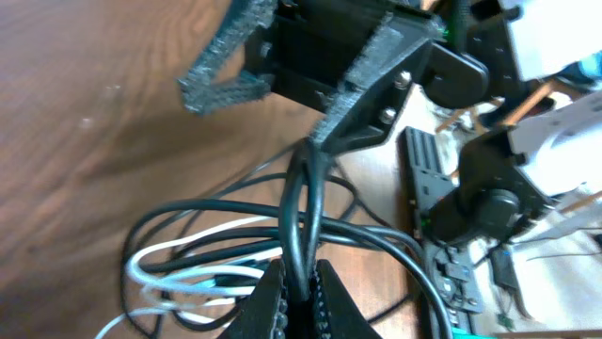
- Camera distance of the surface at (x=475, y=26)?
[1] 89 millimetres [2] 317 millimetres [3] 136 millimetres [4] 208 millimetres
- [4] 208 millimetres
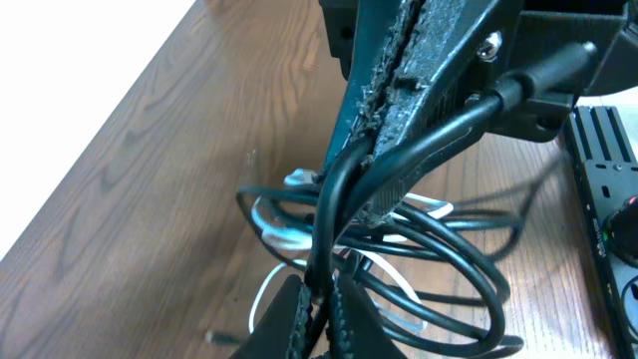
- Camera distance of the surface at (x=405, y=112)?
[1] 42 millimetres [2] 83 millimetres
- [2] 83 millimetres
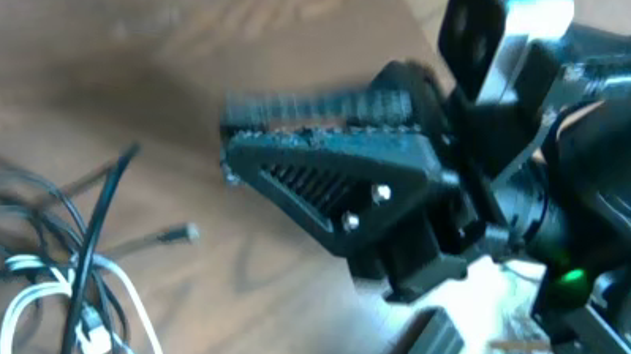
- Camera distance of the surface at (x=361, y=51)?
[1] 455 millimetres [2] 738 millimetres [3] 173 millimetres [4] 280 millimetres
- [2] 738 millimetres
